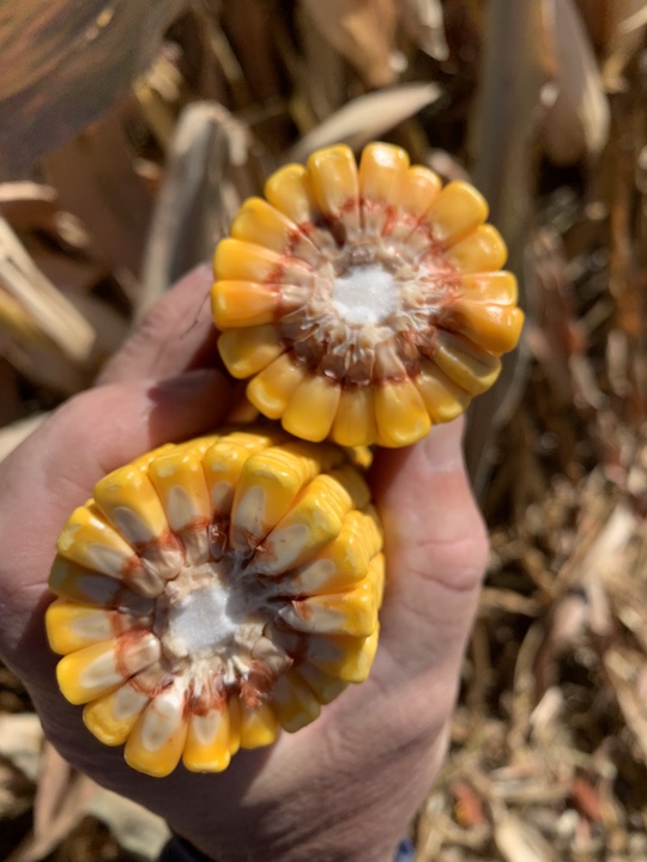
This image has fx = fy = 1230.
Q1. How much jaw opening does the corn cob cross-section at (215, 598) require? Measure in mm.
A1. 54

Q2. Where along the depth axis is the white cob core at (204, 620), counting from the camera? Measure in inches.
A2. 7.0

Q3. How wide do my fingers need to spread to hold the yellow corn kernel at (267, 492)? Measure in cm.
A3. 0.8

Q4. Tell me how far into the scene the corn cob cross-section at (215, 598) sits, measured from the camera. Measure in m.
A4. 0.180

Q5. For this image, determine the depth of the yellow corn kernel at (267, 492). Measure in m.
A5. 0.175

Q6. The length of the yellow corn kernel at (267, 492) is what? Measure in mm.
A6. 17

